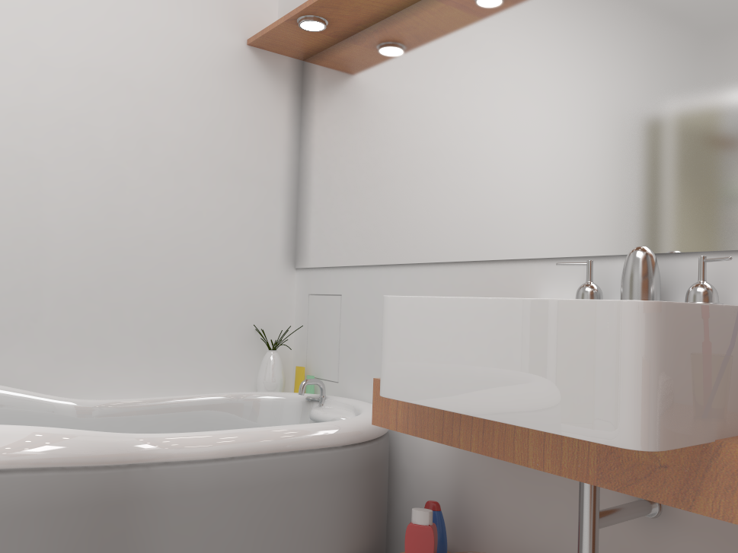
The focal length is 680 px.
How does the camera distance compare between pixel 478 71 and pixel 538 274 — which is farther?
pixel 478 71

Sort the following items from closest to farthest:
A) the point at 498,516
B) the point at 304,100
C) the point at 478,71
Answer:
the point at 498,516
the point at 478,71
the point at 304,100

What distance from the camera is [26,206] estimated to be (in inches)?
88.0

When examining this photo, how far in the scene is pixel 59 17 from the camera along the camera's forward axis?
230cm

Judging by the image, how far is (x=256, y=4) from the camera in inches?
108

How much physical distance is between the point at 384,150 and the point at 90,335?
1211mm

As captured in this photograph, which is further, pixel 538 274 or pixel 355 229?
pixel 355 229

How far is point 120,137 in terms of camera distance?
7.93ft

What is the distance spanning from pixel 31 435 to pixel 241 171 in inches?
60.8

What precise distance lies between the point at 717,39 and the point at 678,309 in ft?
2.53

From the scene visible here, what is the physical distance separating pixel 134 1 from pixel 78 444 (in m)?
1.72

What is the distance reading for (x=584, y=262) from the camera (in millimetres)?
1697

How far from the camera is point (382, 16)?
7.87 ft

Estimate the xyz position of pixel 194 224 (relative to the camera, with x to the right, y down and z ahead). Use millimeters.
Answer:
(-664, -197, 2579)

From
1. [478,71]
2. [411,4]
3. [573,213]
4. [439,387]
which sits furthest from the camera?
[411,4]

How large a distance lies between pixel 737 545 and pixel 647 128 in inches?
36.2

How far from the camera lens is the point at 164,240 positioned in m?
2.51

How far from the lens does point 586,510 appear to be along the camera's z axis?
4.47 feet

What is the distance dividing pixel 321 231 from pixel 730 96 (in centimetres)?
160

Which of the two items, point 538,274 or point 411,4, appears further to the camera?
point 411,4

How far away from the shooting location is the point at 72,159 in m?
2.32

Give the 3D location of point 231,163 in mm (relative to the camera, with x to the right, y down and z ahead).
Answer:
(-541, -445, 2674)

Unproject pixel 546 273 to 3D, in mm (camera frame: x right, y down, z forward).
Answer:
(472, -8, 1792)
